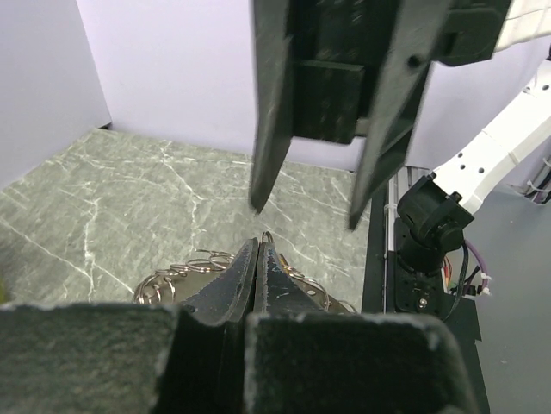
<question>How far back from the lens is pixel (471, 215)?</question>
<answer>about 43 centimeters</answer>
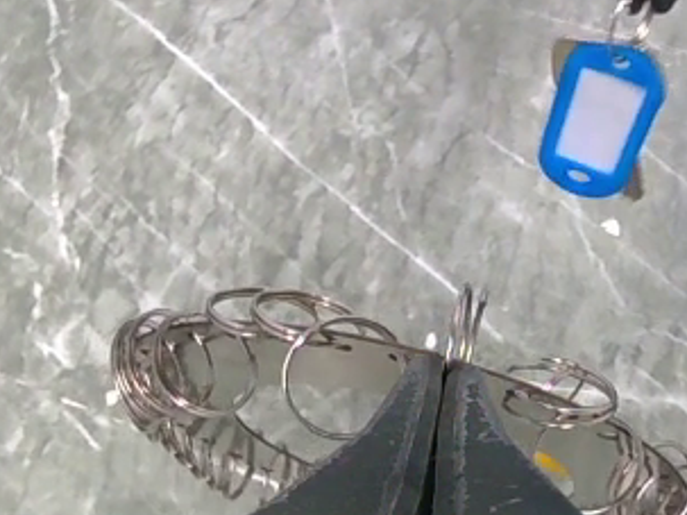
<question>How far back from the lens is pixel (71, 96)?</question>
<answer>about 48 centimeters</answer>
